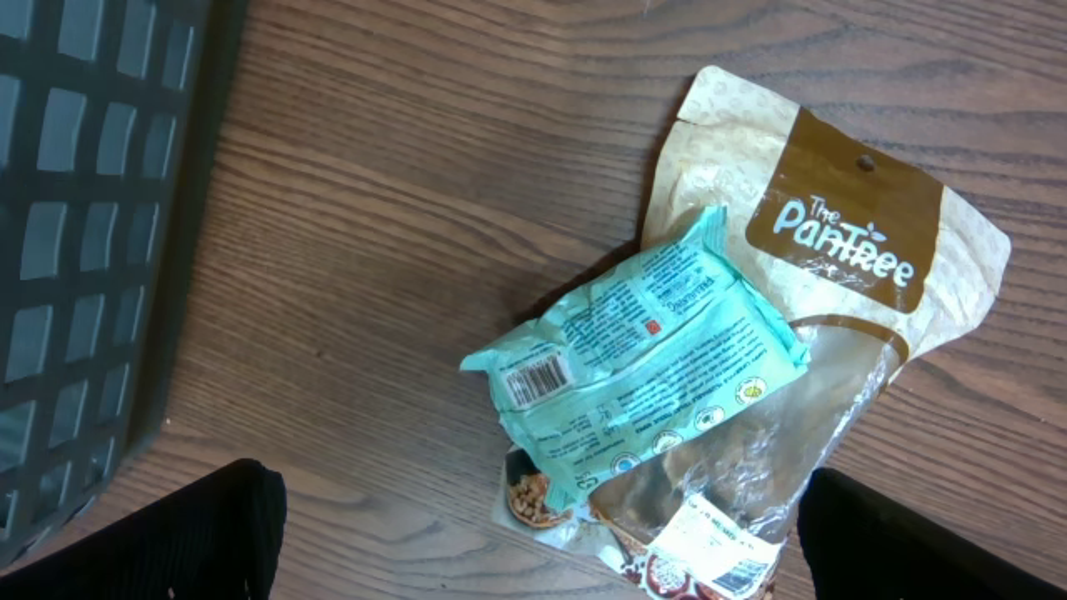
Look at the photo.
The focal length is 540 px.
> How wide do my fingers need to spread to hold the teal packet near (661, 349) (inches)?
2.9 inches
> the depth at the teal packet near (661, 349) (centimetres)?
21.4 centimetres
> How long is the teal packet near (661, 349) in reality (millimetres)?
114 millimetres
